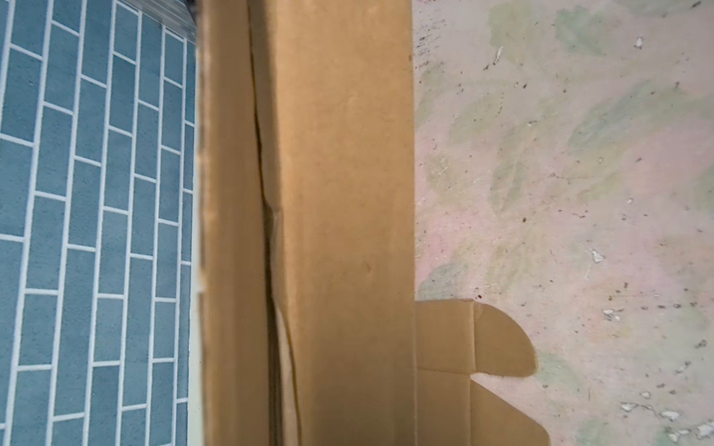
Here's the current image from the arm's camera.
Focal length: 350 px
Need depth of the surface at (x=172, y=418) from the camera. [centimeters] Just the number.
48.8
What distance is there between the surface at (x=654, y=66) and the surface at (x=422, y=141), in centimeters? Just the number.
13.8
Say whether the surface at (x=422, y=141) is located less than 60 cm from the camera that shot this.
Yes
